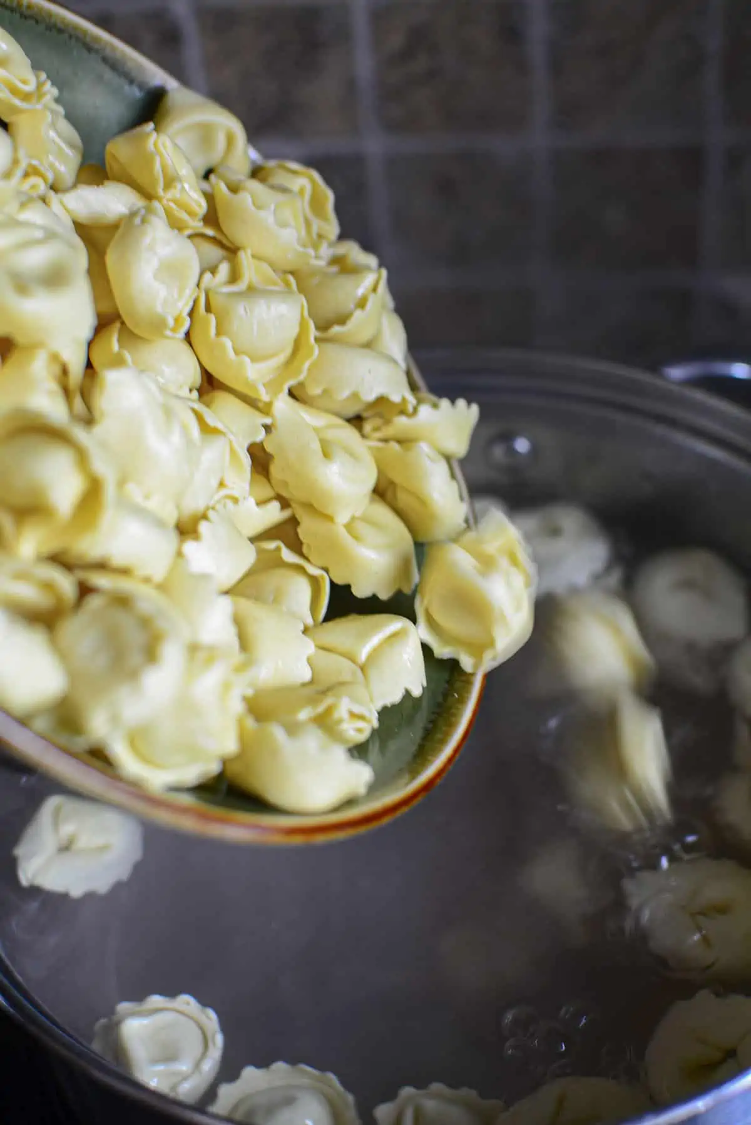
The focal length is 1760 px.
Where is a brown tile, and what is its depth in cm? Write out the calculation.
Position in the image: (626, 207)
Edges: (553, 213), (698, 203)
Span in the image = √((698 − 553)² + (213 − 203)²) = 145 px
Actual span ≈ 4.3 cm
Distance = focal length × actual span ÷ span in the image = 1760 × 4.3 ÷ 145 = 52.2 cm
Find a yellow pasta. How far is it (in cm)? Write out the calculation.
Position in the image: (477, 595)
Edges: (462, 666), (497, 510)
Span in the image = √((497 − 462)² + (666 − 510)²) = 160 px
Actual span ≈ 3.1 cm
Distance = focal length × actual span ÷ span in the image = 1760 × 3.1 ÷ 160 = 34.1 cm
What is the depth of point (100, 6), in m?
0.483
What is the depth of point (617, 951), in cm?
35.9
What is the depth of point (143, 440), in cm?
30.7
